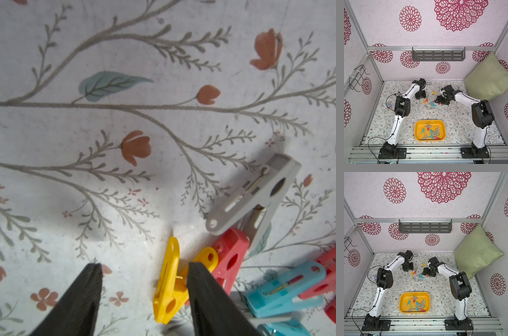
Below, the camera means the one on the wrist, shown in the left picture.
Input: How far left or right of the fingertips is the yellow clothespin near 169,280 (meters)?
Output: Right by 0.012 m.
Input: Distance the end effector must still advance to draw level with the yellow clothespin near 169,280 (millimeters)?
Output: 5 mm.
